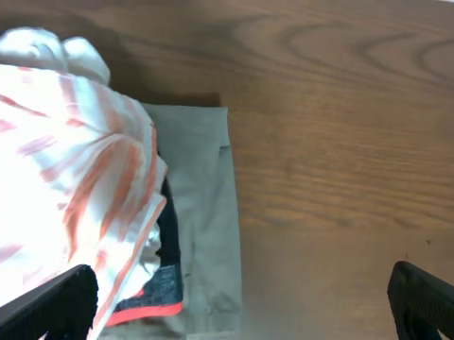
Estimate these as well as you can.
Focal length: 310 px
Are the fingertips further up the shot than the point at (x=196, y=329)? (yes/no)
Yes
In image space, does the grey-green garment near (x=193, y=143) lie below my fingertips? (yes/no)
No
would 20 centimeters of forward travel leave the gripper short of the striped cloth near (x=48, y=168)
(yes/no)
No
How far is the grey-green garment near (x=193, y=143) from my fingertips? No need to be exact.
25 centimeters
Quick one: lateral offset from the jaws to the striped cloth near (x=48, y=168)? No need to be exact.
11 centimeters to the left
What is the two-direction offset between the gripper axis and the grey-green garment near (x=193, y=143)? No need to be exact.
5 centimeters to the left, then 5 centimeters down
